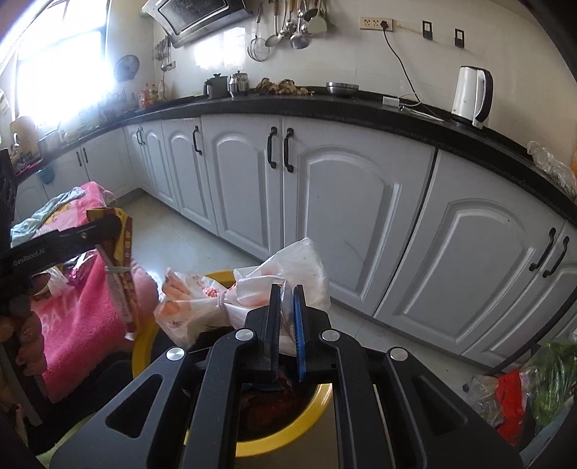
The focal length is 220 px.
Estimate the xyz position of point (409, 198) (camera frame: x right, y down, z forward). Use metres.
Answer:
(0.276, -0.088, 0.438)

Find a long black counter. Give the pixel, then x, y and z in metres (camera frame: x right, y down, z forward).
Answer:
[324,105], at (0.085, -0.295, 0.427)

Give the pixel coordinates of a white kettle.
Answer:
[472,96]

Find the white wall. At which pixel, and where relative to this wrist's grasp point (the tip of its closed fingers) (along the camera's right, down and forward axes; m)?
[343,54], offset (0.261, -0.884, 0.609)

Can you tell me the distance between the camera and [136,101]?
4.998 feet

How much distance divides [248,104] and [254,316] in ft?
2.038

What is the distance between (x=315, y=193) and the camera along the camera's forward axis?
0.597 meters

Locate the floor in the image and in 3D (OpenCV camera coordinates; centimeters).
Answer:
(188, 237), at (-58.5, 0.4, 122.5)

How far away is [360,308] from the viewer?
28.49 inches

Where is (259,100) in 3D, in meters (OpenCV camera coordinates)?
(-0.073, -0.373, 0.517)

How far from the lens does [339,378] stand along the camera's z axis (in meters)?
0.061

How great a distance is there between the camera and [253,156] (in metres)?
0.662

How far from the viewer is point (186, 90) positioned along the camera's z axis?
1.445 m

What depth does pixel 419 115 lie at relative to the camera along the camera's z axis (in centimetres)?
36.1

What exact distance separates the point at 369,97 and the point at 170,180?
1.142 meters

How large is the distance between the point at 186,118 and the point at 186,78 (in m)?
1.133

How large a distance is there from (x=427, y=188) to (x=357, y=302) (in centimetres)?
46.4

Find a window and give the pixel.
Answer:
(61,68)

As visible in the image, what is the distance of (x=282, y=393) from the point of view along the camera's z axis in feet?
1.223

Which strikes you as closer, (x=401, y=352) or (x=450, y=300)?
(x=401, y=352)

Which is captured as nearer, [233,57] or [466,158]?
[466,158]
